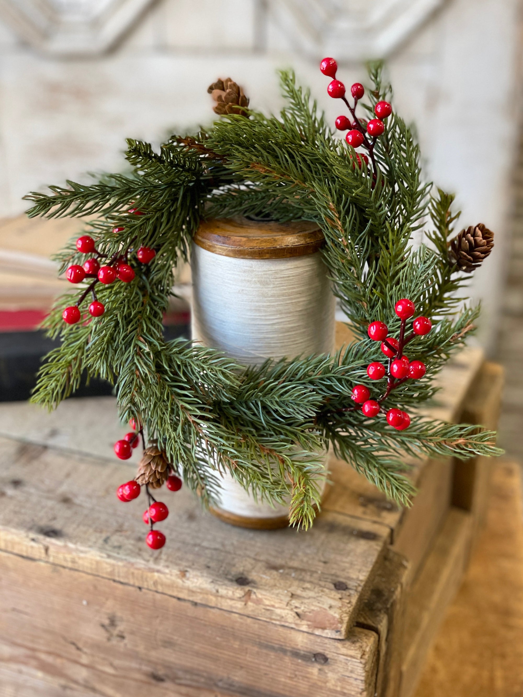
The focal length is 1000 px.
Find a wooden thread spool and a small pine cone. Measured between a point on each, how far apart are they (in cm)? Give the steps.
Wooden thread spool: at (260, 314), depth ≈ 58.1 cm
Small pine cone: at (471, 247), depth ≈ 57.3 cm
Difference in the image plane ≈ 12.7 cm
Depth difference = 58.1 − 57.3 = 0.8 cm
Straight-line distance = √(difference in the image plane² + depth difference²) = √(12.7² + 0.8²) = 12.7 cm
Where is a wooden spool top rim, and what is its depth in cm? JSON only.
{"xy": [259, 238], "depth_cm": 56.9}
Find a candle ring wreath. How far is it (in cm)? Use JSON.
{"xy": [291, 392], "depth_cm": 56.1}
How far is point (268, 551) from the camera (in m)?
0.63
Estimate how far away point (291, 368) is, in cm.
57.7
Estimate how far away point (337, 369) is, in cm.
56.9
